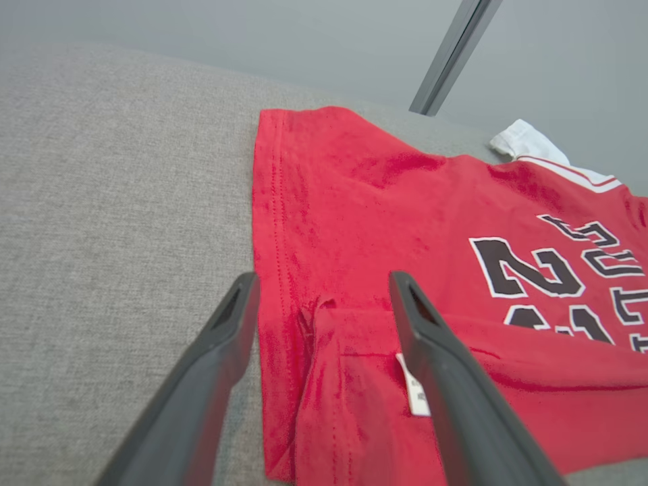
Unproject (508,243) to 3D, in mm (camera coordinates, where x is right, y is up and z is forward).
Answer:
(127, 0, 223)

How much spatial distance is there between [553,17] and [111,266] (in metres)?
0.756

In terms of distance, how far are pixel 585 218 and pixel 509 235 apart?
3.73 inches

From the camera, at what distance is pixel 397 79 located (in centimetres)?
62.3

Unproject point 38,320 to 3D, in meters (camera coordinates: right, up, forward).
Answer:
(-0.113, -0.031, 0.128)

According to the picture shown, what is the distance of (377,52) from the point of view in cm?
58.4

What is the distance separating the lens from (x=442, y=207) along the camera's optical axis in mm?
226

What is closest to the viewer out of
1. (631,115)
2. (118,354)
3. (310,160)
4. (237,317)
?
(237,317)

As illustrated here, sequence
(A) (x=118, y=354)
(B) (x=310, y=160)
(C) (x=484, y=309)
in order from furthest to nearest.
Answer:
(B) (x=310, y=160), (C) (x=484, y=309), (A) (x=118, y=354)

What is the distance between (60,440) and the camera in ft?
0.351

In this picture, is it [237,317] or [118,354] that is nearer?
[237,317]

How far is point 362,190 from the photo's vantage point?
211 mm

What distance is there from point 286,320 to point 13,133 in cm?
19.6

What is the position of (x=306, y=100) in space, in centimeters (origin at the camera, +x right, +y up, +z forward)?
(-1.5, 13.1, 30.9)

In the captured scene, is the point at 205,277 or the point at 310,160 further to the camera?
the point at 310,160

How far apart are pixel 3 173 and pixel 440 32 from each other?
630 mm

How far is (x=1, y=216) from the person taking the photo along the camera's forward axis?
0.153 m

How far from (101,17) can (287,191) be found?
0.550 m

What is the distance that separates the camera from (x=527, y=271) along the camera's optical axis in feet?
0.702

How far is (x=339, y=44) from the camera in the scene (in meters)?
0.570

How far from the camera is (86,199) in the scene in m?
0.171

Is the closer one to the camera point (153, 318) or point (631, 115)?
point (153, 318)

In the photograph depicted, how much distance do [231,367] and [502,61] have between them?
0.741 meters
